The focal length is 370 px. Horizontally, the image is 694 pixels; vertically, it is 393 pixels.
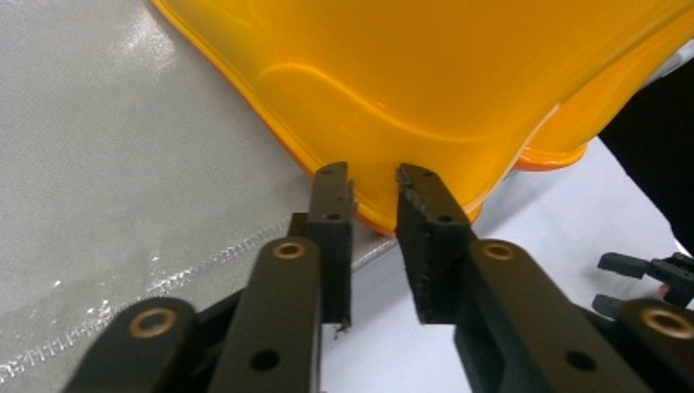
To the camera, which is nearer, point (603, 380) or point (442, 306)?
point (603, 380)

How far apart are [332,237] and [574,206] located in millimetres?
448

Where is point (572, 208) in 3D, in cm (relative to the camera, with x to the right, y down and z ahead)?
(26.7, 1.4, 43.6)

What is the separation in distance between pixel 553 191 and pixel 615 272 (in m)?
0.107

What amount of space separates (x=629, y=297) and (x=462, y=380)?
240 millimetres

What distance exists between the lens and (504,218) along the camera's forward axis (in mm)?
399

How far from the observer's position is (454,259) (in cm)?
8.4

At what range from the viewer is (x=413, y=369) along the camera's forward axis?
31.1cm

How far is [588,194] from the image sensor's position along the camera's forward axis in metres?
0.452

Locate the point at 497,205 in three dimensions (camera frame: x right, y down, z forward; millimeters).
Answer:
(164, 9, 404)

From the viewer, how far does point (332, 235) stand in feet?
0.273

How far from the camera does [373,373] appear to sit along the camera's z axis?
0.301 metres

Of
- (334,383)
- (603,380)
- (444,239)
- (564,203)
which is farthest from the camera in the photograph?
(564,203)

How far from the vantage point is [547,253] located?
1.311 ft

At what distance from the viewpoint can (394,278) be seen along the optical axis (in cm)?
33.7

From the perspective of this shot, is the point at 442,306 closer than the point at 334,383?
Yes

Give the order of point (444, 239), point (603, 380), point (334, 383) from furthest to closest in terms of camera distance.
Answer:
point (334, 383)
point (444, 239)
point (603, 380)

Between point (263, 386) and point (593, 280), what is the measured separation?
460 mm

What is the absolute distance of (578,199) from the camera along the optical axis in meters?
0.444

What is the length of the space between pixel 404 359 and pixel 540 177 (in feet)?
0.894

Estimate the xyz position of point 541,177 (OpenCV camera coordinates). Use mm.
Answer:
(232, -22, 439)

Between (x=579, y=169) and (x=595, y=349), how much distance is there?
19.30 inches
